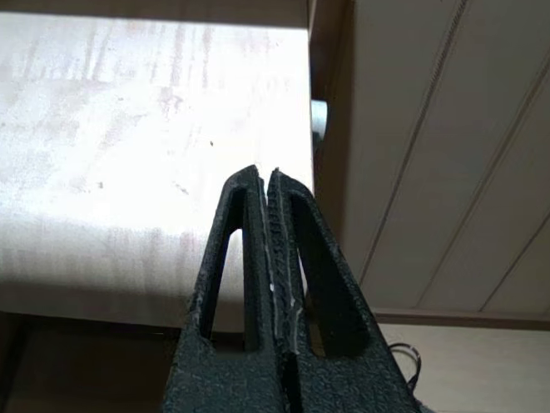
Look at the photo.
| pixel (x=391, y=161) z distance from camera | 27.9 in |
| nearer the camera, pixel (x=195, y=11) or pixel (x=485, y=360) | Pixel (x=195, y=11) |
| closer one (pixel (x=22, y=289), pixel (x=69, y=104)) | Pixel (x=22, y=289) |
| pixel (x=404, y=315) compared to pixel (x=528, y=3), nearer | Pixel (x=528, y=3) |
